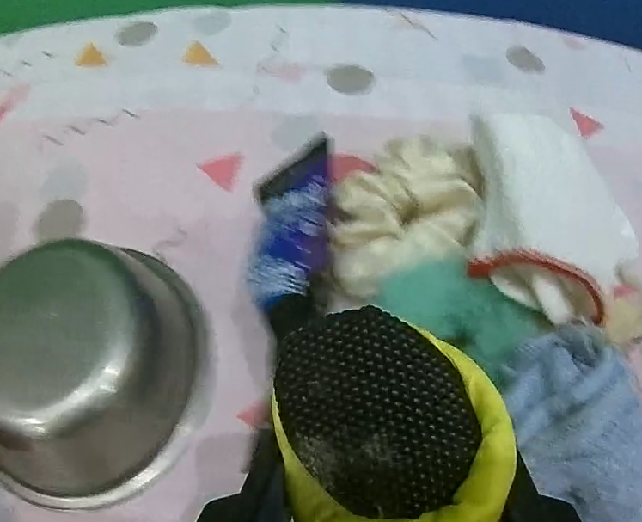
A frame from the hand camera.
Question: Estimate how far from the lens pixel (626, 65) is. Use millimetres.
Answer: 377mm

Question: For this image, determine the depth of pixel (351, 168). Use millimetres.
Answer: 291mm

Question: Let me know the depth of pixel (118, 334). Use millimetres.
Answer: 190mm

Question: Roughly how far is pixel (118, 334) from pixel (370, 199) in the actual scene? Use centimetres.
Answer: 13.2cm

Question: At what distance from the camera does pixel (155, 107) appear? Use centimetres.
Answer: 31.6cm

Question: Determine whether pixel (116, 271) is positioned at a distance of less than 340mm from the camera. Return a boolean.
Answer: True

